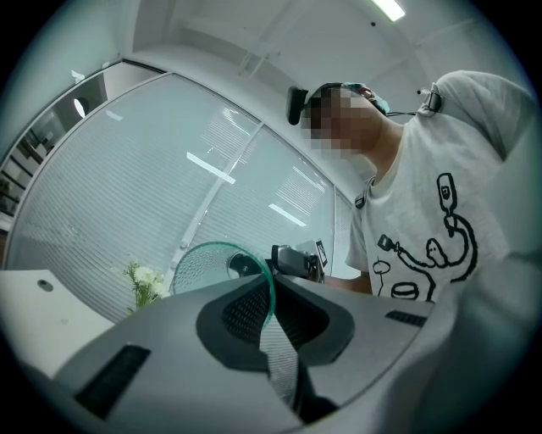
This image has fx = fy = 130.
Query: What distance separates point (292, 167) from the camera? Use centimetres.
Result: It's about 111.3 cm away.
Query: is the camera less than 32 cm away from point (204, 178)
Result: no
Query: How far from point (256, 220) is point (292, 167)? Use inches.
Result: I get 25.9 in.
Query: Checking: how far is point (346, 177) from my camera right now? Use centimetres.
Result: Depth: 191.7 cm.
